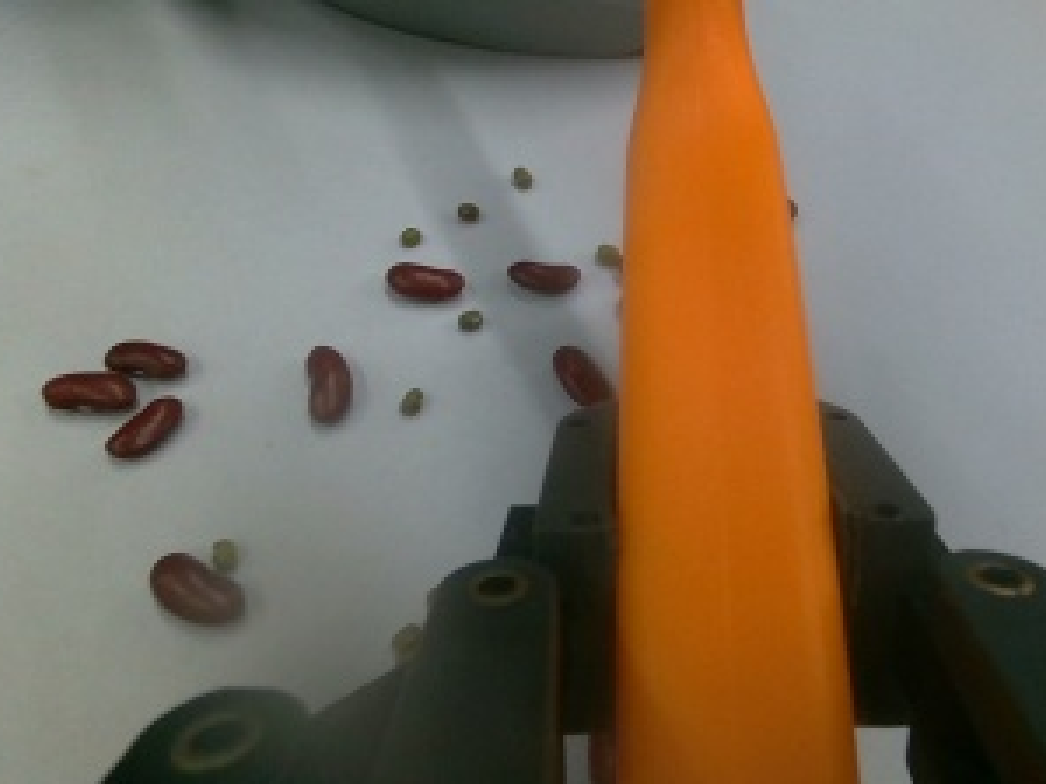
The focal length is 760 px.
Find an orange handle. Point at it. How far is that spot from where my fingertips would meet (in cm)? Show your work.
Where the fingertips would meet: at (692, 463), depth ≈ 11.2 cm
Orange handle: at (732, 673), depth ≈ 6.9 cm
Forward = object depth − fingertip depth = 6.9 − 11.2 = -4.3 cm
Right of the fingertips ≈ 0.0 cm
Down from the fingertips ≈ 1.7 cm
Distance = √(forward² + right² + down²) = √((-4.3)² + 0.0² + 1.7²) = 4.6 cm
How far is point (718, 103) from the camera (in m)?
0.096
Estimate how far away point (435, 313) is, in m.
0.167
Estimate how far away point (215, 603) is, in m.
0.126
